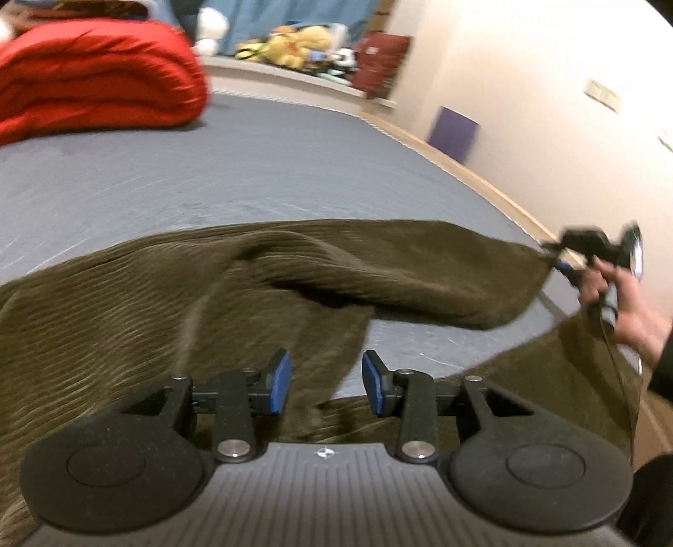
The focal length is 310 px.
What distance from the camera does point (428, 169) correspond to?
3.479ft

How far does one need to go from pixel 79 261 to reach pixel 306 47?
1.618 metres

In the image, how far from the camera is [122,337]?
0.191m

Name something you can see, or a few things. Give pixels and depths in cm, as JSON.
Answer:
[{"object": "pants", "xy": [260, 294], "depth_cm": 26.1}]

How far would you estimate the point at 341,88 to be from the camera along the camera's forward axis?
1.359m

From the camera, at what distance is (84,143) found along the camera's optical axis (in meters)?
0.445

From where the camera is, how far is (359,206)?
559mm

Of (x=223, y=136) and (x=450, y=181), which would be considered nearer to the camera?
(x=223, y=136)

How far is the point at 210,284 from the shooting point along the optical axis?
24.6cm

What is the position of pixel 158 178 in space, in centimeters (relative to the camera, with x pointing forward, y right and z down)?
(41.8, -27.1, -17.0)

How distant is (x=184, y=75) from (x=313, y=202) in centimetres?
43.9

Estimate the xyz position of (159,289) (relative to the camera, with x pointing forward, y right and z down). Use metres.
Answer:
(0.233, -0.143, 0.001)

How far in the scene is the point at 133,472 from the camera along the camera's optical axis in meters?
0.046

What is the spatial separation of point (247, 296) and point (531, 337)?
0.409m

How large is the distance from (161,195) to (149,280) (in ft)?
0.697

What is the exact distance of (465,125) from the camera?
53.49 inches

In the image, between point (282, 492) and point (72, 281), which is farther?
point (72, 281)
